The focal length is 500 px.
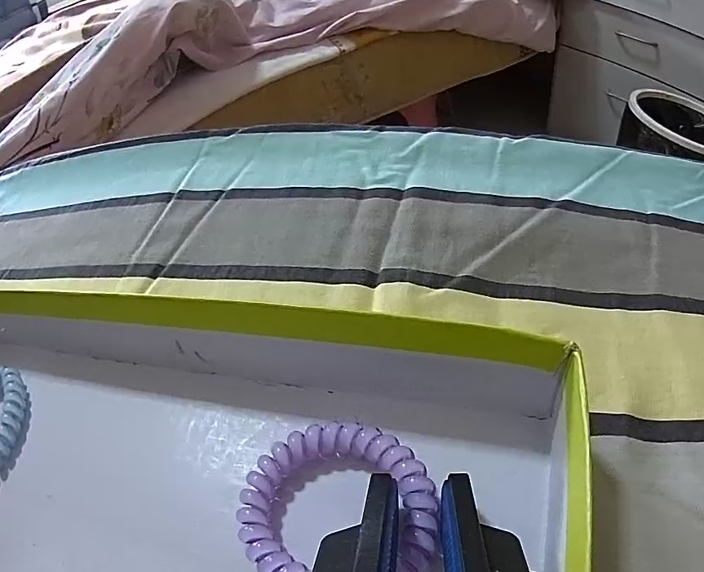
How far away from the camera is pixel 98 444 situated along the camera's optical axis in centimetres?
14.9

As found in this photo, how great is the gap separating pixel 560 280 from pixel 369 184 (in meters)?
0.10

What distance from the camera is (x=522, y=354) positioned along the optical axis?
0.399 ft

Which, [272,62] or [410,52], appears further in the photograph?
[410,52]

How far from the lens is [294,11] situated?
753 millimetres

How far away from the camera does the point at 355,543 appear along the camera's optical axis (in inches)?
3.58

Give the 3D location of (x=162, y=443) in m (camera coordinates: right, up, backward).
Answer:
(-0.061, -0.047, -0.146)

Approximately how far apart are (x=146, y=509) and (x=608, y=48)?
1.17 meters

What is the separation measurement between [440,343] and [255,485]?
64 mm

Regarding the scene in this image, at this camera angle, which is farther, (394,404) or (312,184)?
(312,184)

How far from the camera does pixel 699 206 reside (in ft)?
0.64

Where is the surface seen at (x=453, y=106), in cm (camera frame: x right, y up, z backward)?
(25.3, 48.3, -125.8)

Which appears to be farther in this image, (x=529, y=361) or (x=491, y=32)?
(x=491, y=32)

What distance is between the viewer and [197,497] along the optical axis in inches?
5.20

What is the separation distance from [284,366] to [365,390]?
2.5 centimetres

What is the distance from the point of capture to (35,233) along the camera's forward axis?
0.840 feet

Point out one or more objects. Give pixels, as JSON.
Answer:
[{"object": "purple spiral bracelet", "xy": [289, 471]}]

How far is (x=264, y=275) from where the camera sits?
0.20 metres
